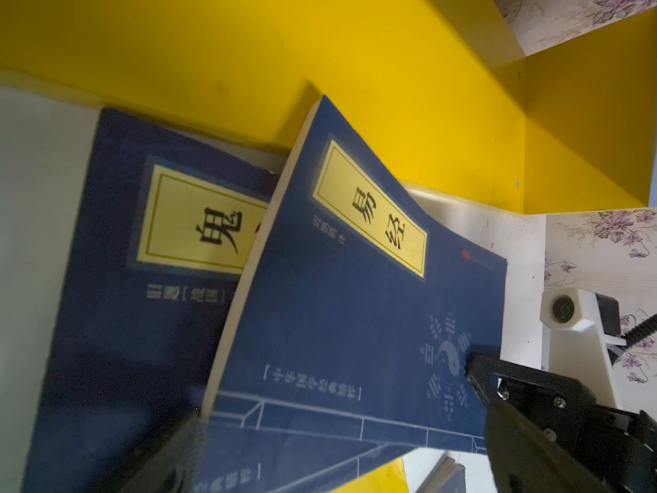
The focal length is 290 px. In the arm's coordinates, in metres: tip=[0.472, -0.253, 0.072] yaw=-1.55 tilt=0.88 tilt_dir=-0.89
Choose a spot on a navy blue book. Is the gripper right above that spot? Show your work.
Navy blue book: pixel (369, 295)
Where the gripper would land: (298, 395)
Error right in the image ≈ 0.043 m
Error up in the image ≈ 0.033 m
Image right, in the arm's axes = (cos(yaw), sin(yaw)) = (cos(-1.55), sin(-1.55)) = (0.021, -1.000)
Image up, in the arm's axes = (-sin(yaw), cos(yaw)) = (1.000, 0.021)
Move = error right * image right + error up * image up = 0.043 * (0.021, -1.000) + 0.033 * (1.000, 0.021) = (0.034, -0.042) m
Goal = tip + move = (0.472, -0.253) + (0.034, -0.042) = (0.506, -0.295) m
Length of the move = sqrt(0.034^2 + (-0.042)^2) = 0.054 m
Lined up (within 0.02 m)? 0.054 >= 0.02, so no
